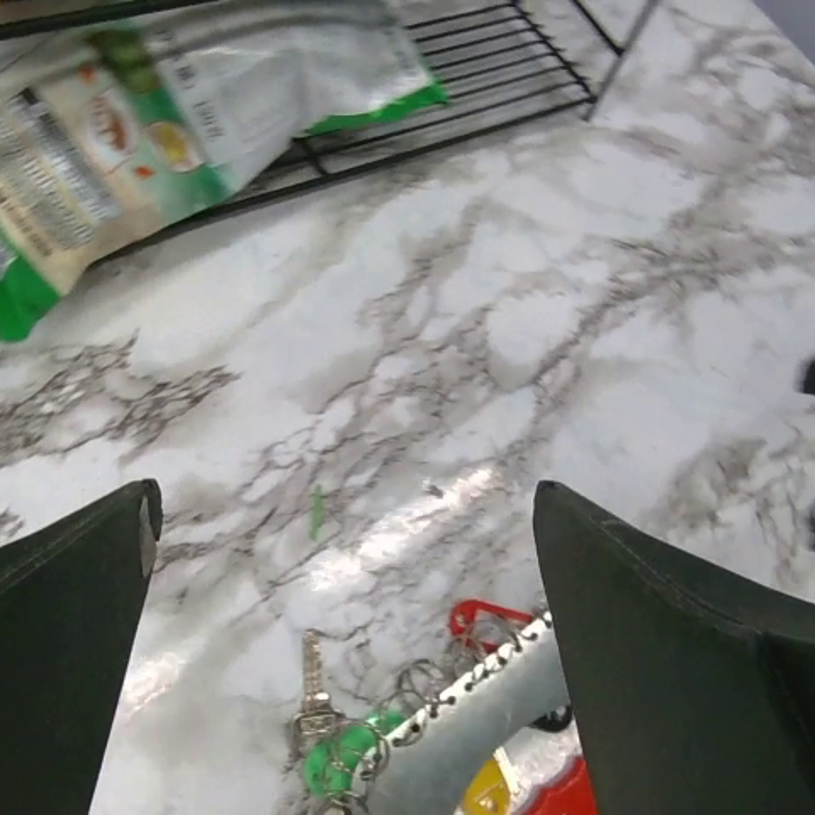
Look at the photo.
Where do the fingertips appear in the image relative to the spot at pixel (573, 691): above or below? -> above
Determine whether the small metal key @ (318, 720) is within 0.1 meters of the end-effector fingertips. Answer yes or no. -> no
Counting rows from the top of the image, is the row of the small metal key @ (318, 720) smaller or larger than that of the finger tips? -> larger
